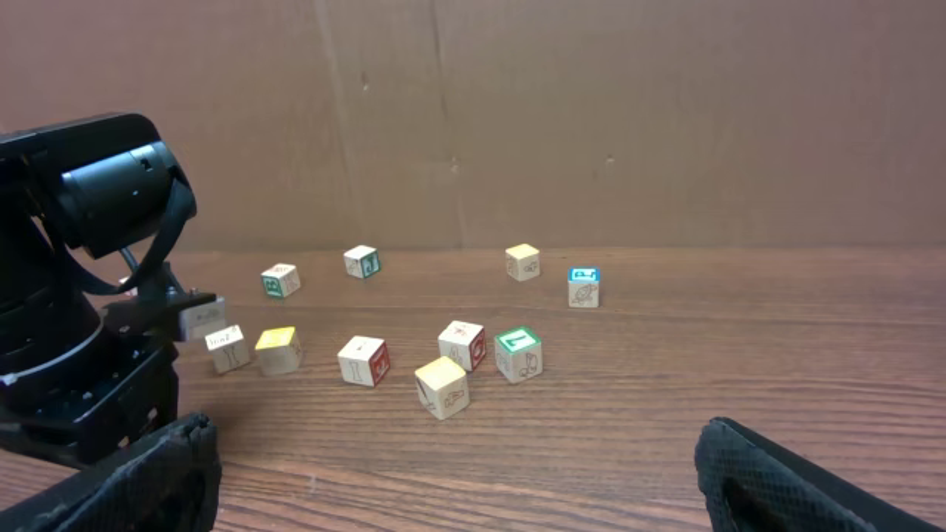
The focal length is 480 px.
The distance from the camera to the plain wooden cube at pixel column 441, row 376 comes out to 36.3cm.
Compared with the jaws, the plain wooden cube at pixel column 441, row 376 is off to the left.
